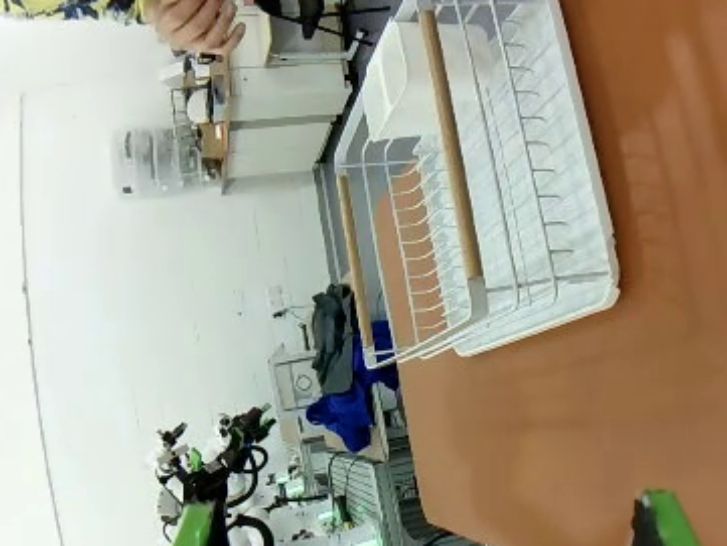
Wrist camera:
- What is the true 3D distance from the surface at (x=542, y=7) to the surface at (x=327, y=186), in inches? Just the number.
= 208.2
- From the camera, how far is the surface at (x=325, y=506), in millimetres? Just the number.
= 2996
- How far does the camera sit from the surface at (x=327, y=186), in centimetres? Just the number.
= 589.6
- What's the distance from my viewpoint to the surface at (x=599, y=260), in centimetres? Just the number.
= 61.2
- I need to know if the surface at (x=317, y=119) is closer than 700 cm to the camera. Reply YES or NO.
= YES
